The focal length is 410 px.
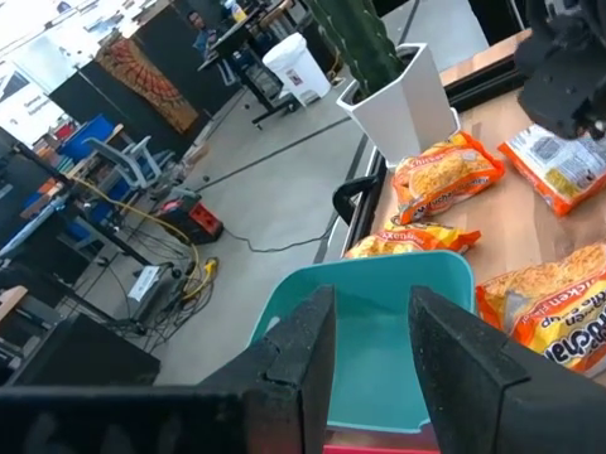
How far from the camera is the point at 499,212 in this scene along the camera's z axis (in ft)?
1.414

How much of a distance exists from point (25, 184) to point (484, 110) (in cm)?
297.9

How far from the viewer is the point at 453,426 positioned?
0.073 metres

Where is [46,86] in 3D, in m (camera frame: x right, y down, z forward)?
(-2.686, -1.478, 4.498)

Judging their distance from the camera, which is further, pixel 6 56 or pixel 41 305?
pixel 6 56

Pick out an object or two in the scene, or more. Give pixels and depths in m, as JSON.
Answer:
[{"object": "teal bin", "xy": [369, 334], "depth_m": 0.416}]

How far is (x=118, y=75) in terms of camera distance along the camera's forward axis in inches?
190.20

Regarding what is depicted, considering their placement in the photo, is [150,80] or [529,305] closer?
[529,305]

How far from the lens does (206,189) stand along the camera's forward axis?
435.6 centimetres

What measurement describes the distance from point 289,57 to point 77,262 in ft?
9.279

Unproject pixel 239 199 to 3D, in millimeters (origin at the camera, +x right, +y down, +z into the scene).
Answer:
(-538, -232, 3570)

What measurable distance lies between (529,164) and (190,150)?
529.4cm

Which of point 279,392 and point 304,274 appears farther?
point 304,274

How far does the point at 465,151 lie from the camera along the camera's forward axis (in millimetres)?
481

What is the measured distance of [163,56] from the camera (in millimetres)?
5195

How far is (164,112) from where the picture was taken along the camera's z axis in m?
5.183

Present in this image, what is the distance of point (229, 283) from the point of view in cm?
265.7

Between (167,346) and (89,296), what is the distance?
1699 mm
